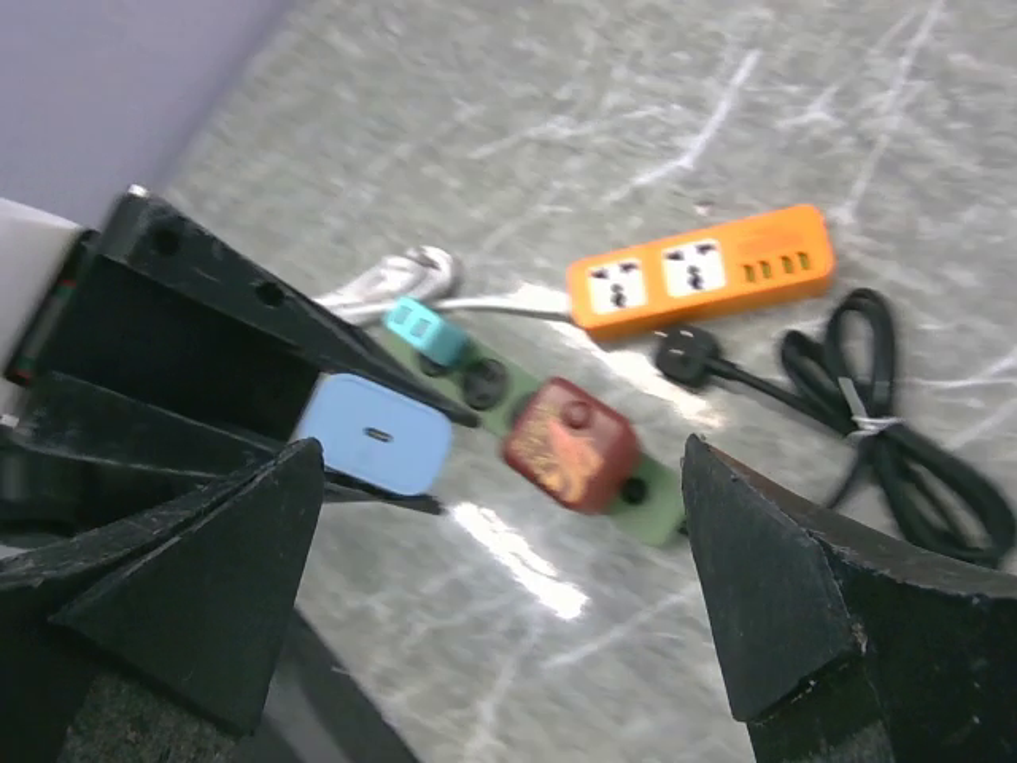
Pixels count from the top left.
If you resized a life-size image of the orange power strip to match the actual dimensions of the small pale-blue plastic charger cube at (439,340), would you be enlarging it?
No

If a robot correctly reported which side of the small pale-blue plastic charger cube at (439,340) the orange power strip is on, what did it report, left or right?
Right

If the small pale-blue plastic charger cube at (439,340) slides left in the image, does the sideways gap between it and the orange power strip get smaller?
No

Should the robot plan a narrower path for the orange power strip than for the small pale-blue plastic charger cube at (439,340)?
No

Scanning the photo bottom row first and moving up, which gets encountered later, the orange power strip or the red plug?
The orange power strip

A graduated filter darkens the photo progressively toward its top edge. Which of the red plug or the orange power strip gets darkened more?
The orange power strip

